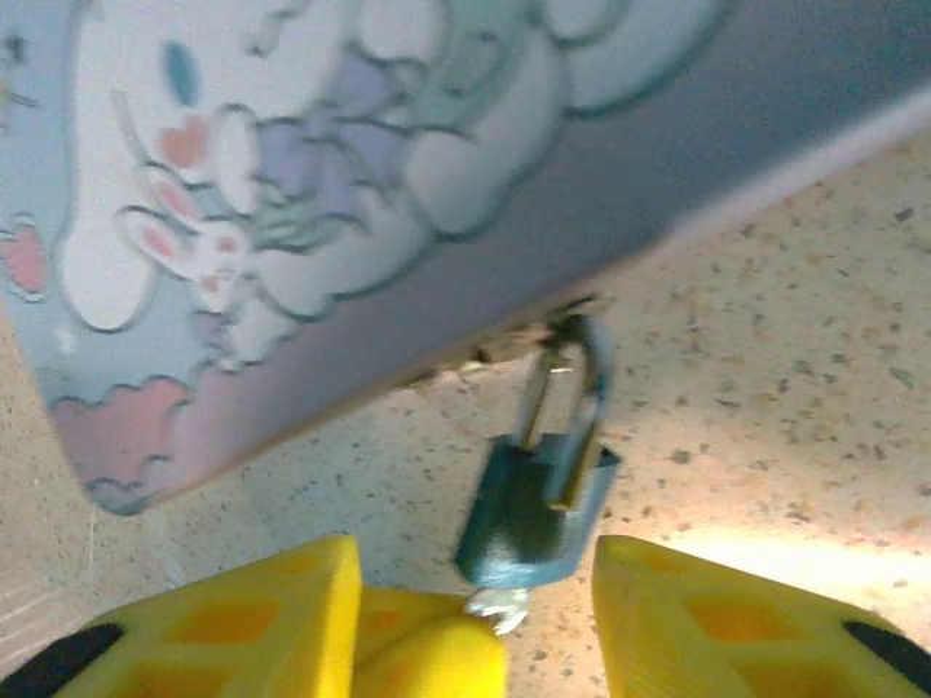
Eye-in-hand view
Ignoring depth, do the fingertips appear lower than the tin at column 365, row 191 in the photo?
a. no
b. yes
b.
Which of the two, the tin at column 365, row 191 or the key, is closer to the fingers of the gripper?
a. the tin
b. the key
b.
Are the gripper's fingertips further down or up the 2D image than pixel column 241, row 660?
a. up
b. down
a.
